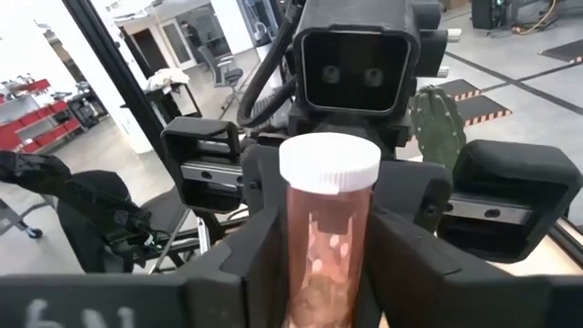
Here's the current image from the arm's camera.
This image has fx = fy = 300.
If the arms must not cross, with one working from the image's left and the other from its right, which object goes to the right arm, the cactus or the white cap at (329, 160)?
the cactus

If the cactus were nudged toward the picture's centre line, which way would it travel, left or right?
left

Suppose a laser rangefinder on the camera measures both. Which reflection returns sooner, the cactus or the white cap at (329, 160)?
the white cap

